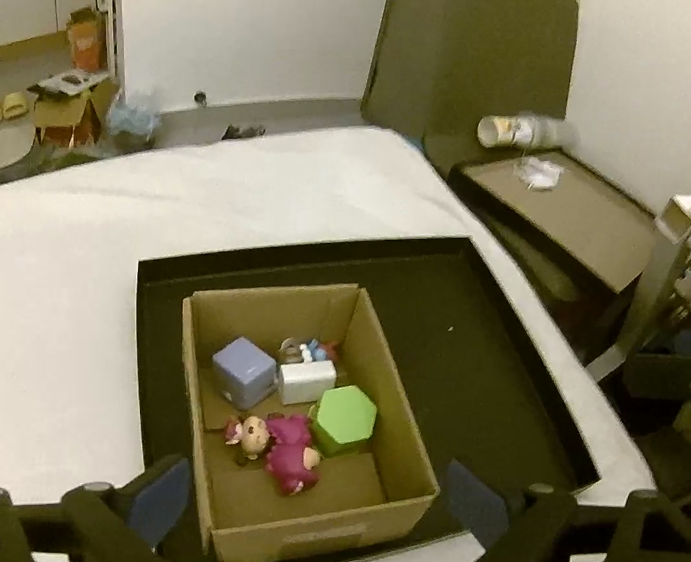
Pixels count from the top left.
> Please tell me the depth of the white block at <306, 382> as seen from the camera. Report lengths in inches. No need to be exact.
16 inches
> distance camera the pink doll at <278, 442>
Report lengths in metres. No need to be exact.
0.37 metres
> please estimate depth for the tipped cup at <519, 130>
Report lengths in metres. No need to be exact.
0.85 metres
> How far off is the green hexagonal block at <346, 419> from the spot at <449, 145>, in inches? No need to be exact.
25 inches
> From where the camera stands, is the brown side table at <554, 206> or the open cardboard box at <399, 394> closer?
the open cardboard box
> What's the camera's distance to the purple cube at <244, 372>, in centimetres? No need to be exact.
38 centimetres
